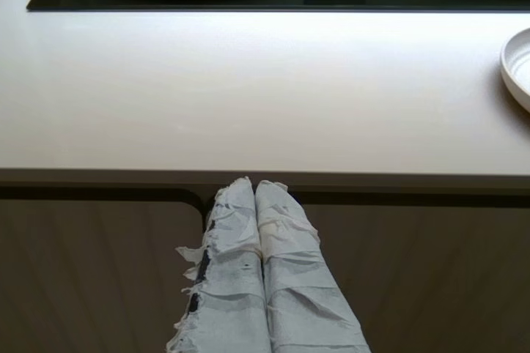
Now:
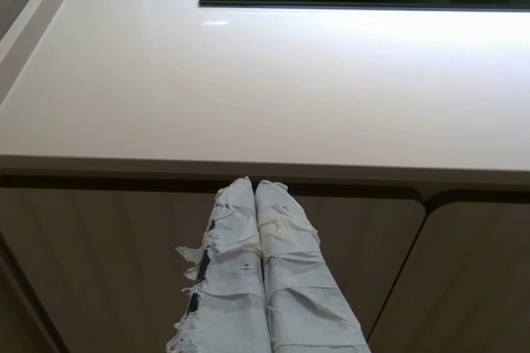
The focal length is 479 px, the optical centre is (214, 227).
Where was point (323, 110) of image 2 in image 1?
[111, 113]
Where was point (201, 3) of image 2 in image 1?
[35, 6]
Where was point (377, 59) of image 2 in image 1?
[186, 61]
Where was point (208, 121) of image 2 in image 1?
out of view
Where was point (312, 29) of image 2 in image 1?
[134, 32]
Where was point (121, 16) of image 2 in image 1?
out of view
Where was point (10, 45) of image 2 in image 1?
out of view
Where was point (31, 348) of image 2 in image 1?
out of view
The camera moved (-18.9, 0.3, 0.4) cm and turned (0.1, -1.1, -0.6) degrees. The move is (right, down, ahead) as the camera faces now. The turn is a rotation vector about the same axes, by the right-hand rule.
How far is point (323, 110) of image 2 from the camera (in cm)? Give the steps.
Same point in image 1: (111, 113)
Lens distortion: small
With the camera's turn undone = (111, 113) rotated by (-0.1, 1.1, 0.6) degrees = (122, 113)
Shift in x = 122 - 323 = -201 px
Pixels from centre = 122 - 214 = -92 px
Depth = (focal length * move right - pixels from centre * move ahead) / shift = (479 * (-18.9) - (-92) * 0.4) / (-201) = (-9053.1 - (-36.8)) / (-201) = -9016.3 / (-201) = 44.9 cm
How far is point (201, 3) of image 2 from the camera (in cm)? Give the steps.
Same point in image 1: (35, 6)
Lens distortion: small
With the camera's turn undone = (35, 6) rotated by (-0.1, 1.1, 0.6) degrees = (48, 7)
Shift in x = 48 - 201 = -153 px
Pixels from centre = 48 - 214 = -166 px
Depth = (focal length * move right - pixels from centre * move ahead) / shift = (479 * (-18.9) - (-166) * 0.4) / (-153) = (-9053.1 - (-66.4)) / (-153) = -8986.7 / (-153) = 58.7 cm
